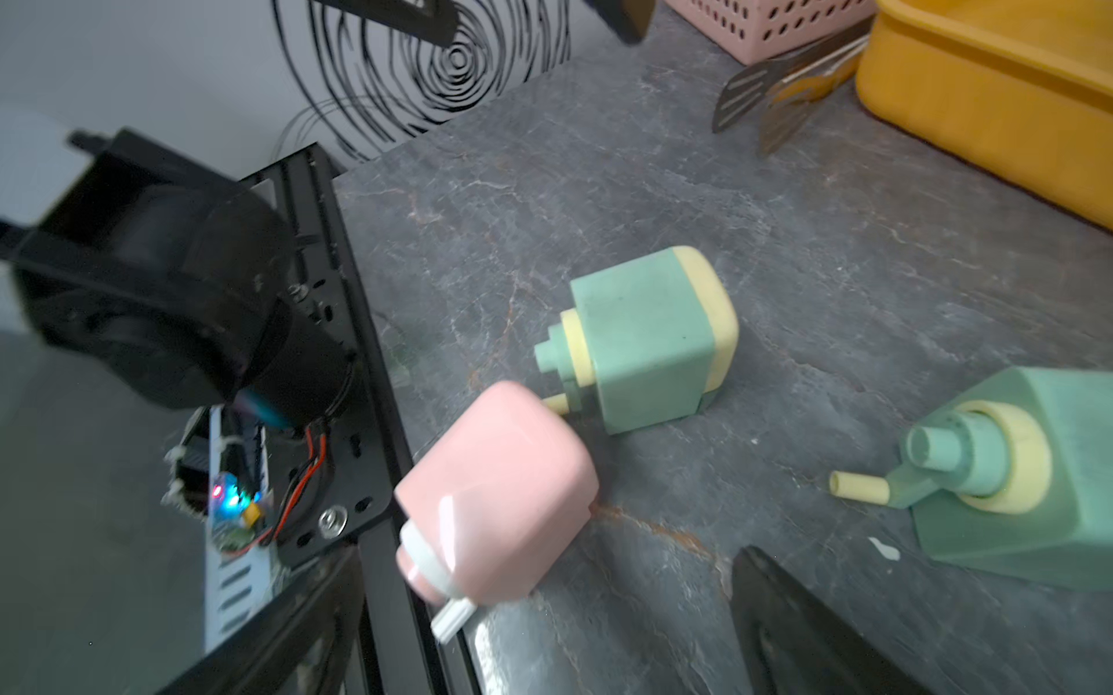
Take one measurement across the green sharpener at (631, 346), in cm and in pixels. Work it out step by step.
Actual size ≈ 7.9 cm
Opposite edges: (556, 372), (736, 312)
Size in pixels = √((736 - 556)² + (372 - 312)²) = 190 px
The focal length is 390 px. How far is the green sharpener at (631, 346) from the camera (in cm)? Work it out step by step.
Distance from the camera = focal length · actual size / size in pixels = 390 · 7.9 / 190 = 16.2 cm
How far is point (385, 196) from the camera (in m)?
0.377
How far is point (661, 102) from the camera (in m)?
0.367
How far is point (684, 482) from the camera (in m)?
0.204
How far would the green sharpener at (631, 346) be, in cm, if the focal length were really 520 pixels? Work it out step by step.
Distance from the camera = focal length · actual size / size in pixels = 520 · 7.9 / 190 = 21.6 cm
